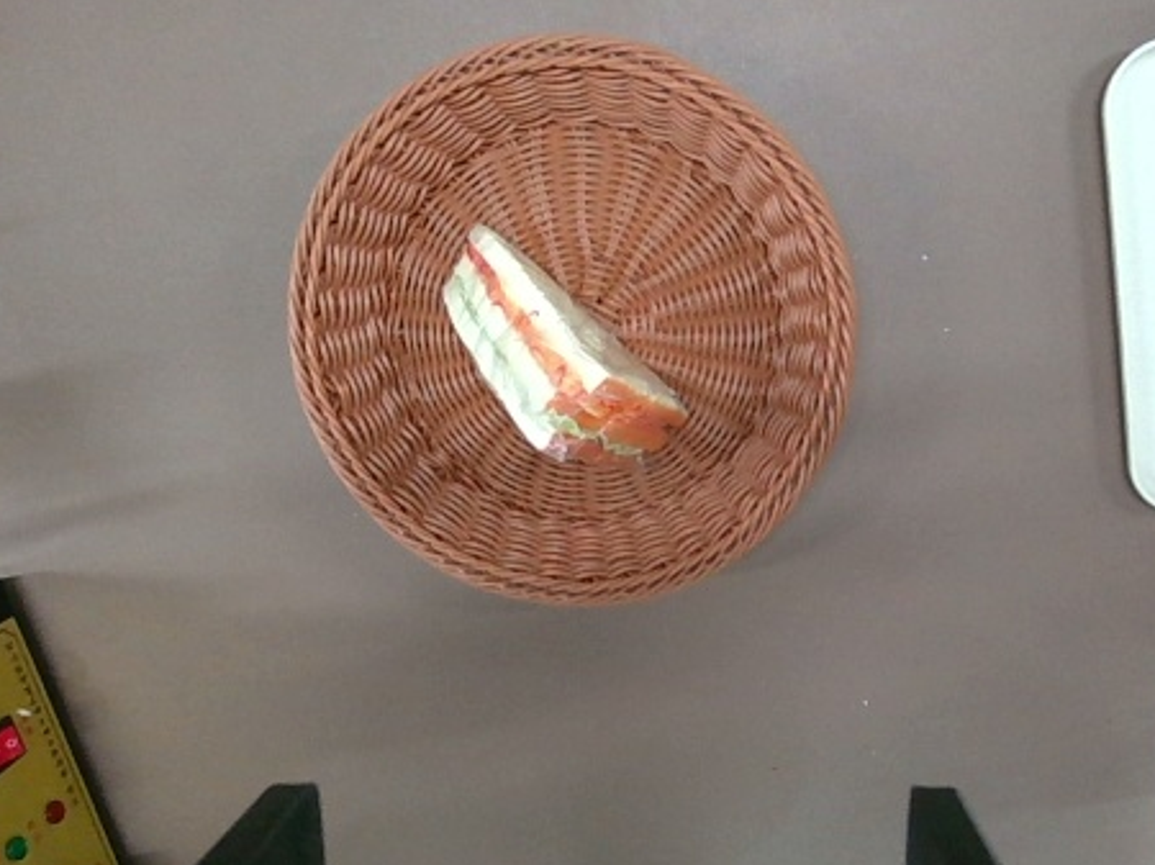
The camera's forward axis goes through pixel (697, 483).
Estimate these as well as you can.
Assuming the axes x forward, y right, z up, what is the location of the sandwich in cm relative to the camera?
45.0, -5.4, 4.0
